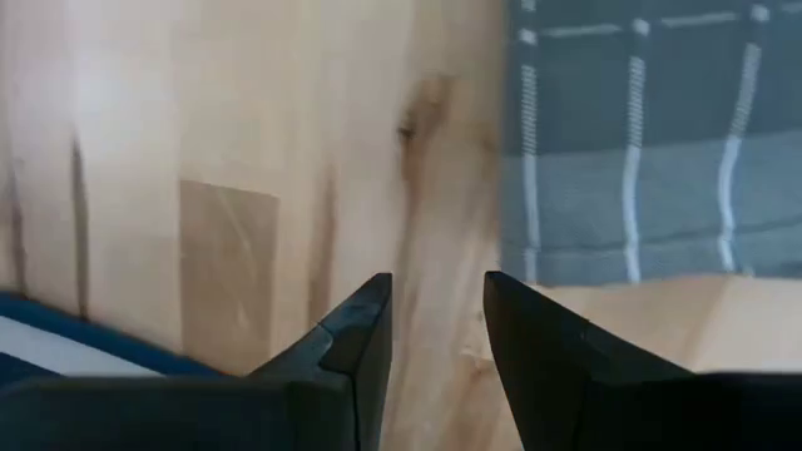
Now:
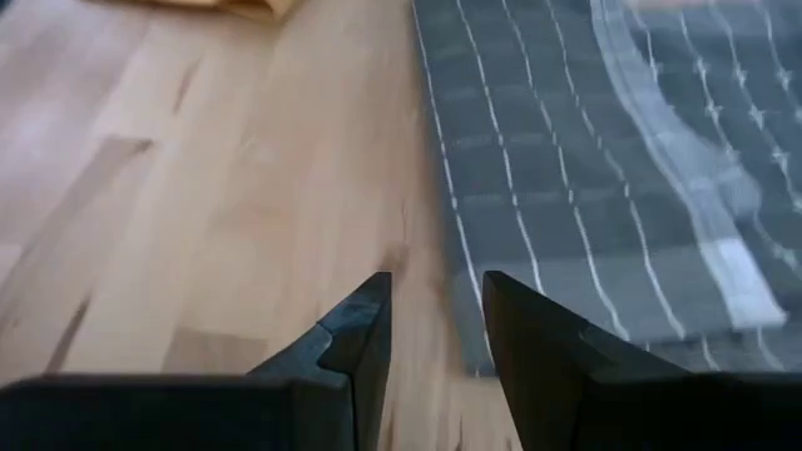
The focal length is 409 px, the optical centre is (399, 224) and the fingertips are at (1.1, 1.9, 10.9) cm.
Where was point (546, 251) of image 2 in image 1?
[662, 131]
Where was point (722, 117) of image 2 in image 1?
out of view
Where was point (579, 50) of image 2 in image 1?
out of view
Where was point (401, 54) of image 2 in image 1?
out of view
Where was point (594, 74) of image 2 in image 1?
out of view
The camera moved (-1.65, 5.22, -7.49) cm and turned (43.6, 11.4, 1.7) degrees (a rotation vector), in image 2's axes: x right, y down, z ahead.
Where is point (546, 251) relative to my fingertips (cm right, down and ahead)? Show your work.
Same point in image 1: (662, 131)
Lens distortion: small
With the camera's turn undone = (662, 131) rotated by (-43.6, -11.4, -1.7) degrees = (582, 454)
Disparity in y = 454 - 251 = 203 px
Pixels from centre = 454 - 224 = 230 px
Depth = (focal length * move down - pixels from centre * move ahead) / disparity = (409 * 5.22 - 230 * (-7.49)) / 203 = (2134.98 - (-1722.7)) / 203 = 3857.68 / 203 = 19.0 cm
Right of the camera = (x - centre x) * depth / focal length = (546 - 399) * 19.0 / 409 = 6.8 cm
Down from the camera = (y - centre y) * depth / focal length = (251 - 224) * 19.0 / 409 = 1.3 cm
Offset = (right, down, depth) - fingertips = (6.8, 1.3, 19.0) - (1.1, 1.9, 10.9) = (5.7, -0.6, 8.1) cm
Would the fingertips close on that exact spot? no
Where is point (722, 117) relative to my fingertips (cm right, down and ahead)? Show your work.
Same point in image 1: out of view, so can't triangulate
Depth by eye ≈ 26.1 cm
Right of the camera ≈ 21.0 cm
Down from the camera ≈ -7.0 cm
Offset = (right, down, depth) - fingertips = (21.0, -7.0, 26.1) - (1.1, 1.9, 10.9) = (19.9, -8.9, 15.2) cm
Would the fingertips close on that exact spot? no
